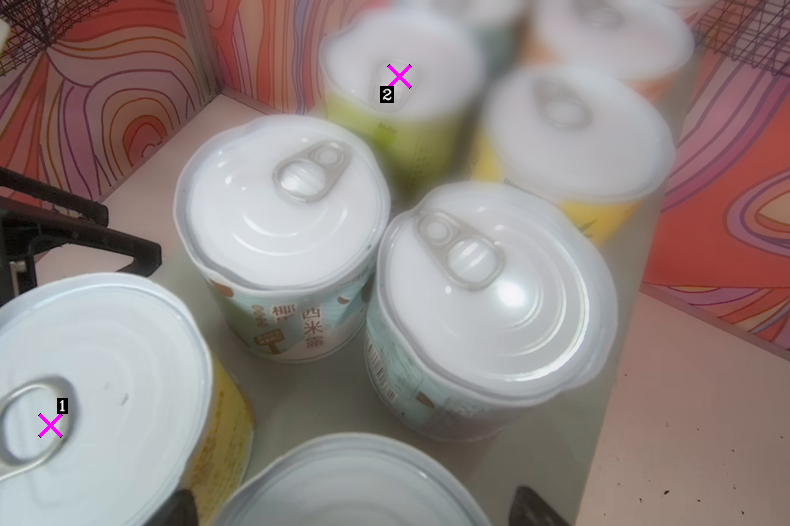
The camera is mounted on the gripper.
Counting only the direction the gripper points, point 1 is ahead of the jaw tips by 0.5 inches.
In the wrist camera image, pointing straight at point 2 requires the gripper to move up.
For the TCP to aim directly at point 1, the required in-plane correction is 3.0 inches left and 0.6 inches up.
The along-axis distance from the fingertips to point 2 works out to 5.1 inches.
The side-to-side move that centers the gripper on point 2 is 1.0 inches right.
